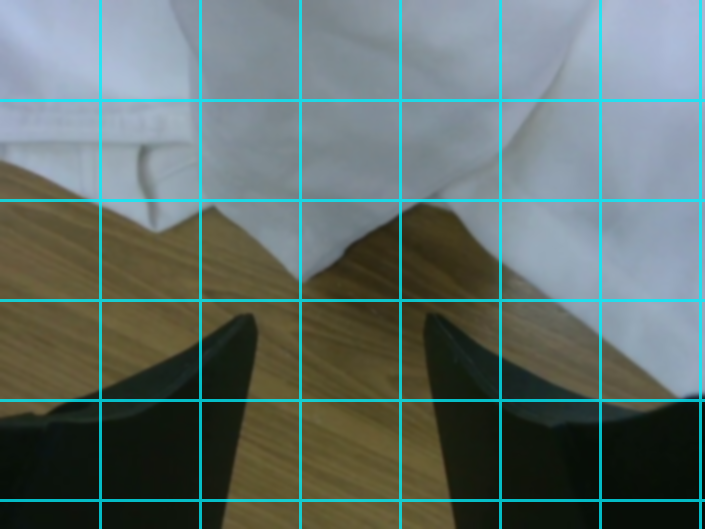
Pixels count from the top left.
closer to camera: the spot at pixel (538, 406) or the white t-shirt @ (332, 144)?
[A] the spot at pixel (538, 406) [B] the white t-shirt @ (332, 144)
[A] the spot at pixel (538, 406)
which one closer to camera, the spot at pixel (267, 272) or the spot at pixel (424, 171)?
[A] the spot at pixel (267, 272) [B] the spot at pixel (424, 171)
[B] the spot at pixel (424, 171)
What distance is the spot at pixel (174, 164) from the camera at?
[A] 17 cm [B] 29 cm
[A] 17 cm
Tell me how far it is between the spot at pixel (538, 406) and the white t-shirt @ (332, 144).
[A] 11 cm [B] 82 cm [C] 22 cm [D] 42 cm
[A] 11 cm
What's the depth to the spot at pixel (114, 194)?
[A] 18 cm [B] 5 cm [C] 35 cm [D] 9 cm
[A] 18 cm
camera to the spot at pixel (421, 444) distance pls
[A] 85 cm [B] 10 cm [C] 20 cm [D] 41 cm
[C] 20 cm
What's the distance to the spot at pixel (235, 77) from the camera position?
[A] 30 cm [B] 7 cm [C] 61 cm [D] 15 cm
[D] 15 cm
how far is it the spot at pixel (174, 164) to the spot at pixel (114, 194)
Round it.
3 cm
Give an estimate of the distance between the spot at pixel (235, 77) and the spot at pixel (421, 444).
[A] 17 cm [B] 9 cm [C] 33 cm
[A] 17 cm
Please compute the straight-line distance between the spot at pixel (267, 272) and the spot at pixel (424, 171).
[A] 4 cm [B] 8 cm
[B] 8 cm
